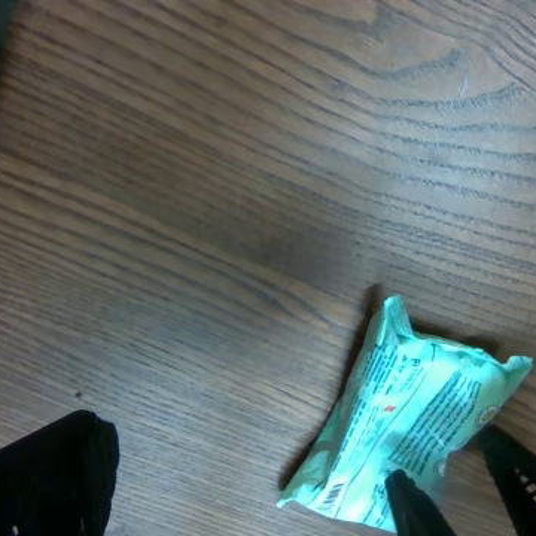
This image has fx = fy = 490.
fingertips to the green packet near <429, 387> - 0.125 m
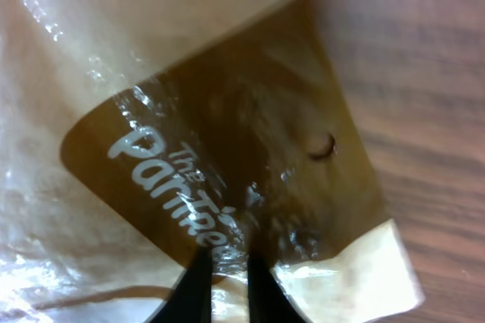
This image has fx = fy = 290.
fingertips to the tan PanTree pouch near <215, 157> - 0.038 m
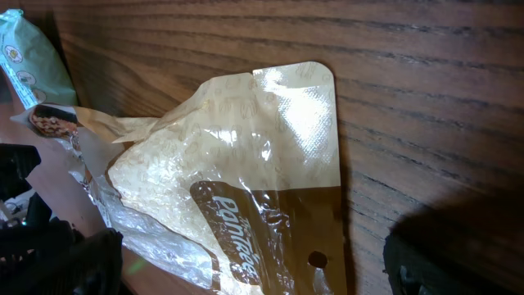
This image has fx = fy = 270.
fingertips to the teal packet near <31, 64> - 0.228 m
